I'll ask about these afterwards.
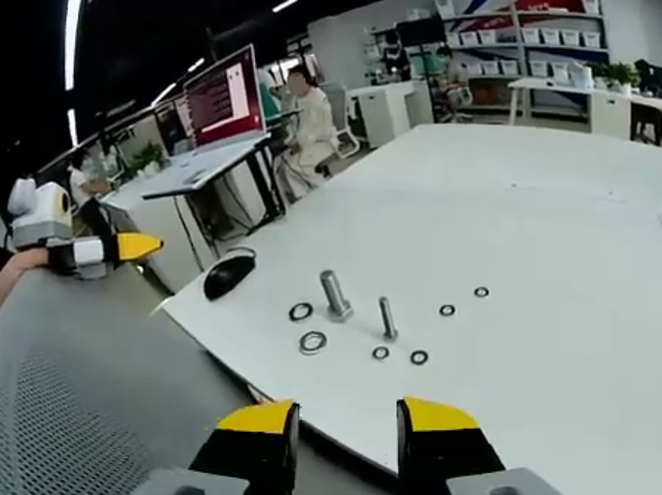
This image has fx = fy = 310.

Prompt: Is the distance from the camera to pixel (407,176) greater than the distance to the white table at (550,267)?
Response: Yep

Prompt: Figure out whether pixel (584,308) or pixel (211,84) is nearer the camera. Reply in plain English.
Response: I'd say pixel (584,308).

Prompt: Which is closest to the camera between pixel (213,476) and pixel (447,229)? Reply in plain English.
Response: Pixel (213,476) is closer to the camera.

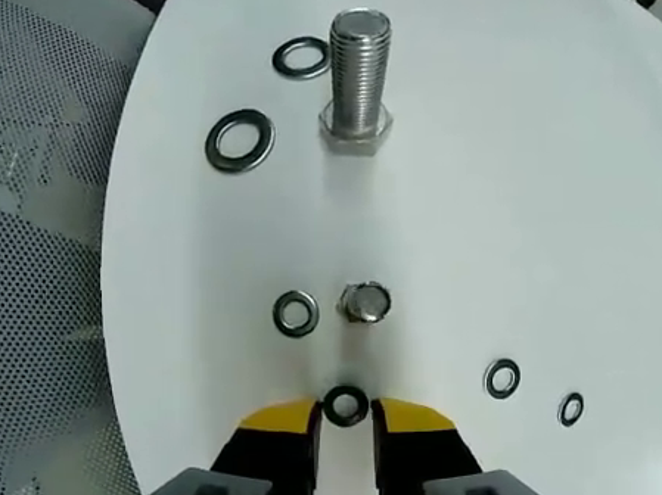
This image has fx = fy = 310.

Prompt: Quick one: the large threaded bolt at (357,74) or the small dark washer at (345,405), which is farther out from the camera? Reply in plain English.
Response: The small dark washer, it's more distant.

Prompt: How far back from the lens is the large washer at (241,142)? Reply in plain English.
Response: About 0.145 meters.

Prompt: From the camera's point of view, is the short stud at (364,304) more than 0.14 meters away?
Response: Nope

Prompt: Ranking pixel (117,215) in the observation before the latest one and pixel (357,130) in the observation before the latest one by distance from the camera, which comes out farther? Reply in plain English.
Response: That would be pixel (357,130) in the observation before the latest one.

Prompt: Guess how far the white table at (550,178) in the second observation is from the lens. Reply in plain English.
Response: The depth is 0.136 meters.

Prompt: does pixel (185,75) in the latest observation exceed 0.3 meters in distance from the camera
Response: Nope

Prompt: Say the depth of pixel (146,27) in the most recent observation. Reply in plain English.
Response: It's about 0.177 meters away.

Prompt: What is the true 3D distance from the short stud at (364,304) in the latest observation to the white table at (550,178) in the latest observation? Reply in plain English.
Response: Best guess: 0.141 meters.

